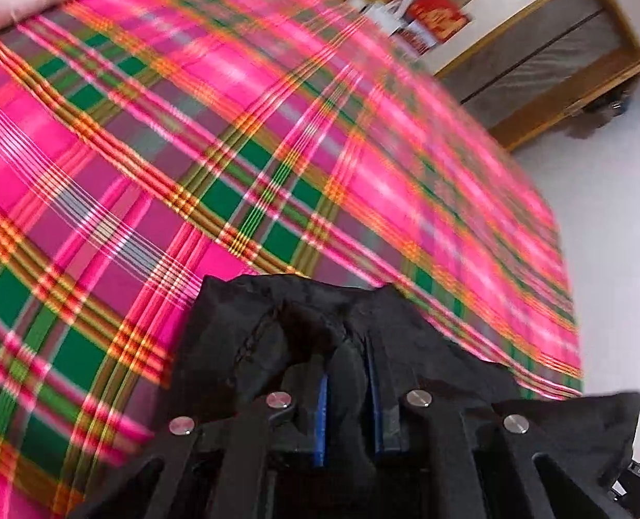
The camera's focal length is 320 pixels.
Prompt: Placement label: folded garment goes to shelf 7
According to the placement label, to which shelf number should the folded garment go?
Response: Shelf 7

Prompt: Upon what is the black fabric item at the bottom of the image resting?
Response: The black fabric item is resting on a surface covered with brightly coloured plaid cloth.

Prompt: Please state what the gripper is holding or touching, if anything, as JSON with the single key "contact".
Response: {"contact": "black fabric"}

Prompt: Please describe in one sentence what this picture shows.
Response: The picture shows a dark gripper at a piece of black fabric on a surface covered with pink, green and yellow plaid cloth, with a pale floor and a wood-framed object in the background.

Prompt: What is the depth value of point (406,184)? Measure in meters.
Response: 0.501

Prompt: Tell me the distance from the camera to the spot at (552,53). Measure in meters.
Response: 1.783

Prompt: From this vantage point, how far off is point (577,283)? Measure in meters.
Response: 1.288

